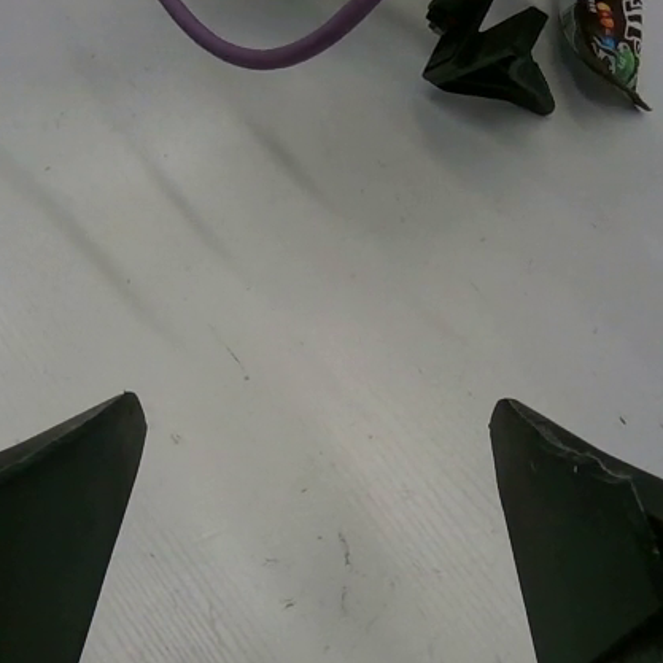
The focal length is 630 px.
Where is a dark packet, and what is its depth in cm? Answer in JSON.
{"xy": [601, 0], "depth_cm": 37.9}
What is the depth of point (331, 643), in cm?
29.0
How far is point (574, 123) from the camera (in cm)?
39.9
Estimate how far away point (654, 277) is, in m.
0.361
